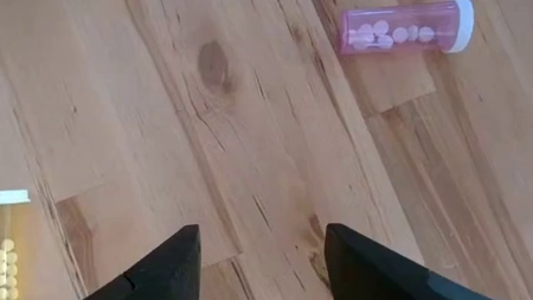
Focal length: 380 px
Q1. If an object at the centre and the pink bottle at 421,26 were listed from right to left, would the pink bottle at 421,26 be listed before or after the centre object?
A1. Before

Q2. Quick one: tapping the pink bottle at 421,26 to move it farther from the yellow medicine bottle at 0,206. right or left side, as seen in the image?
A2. Left

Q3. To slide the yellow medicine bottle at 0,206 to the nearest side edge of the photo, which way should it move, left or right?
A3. Left

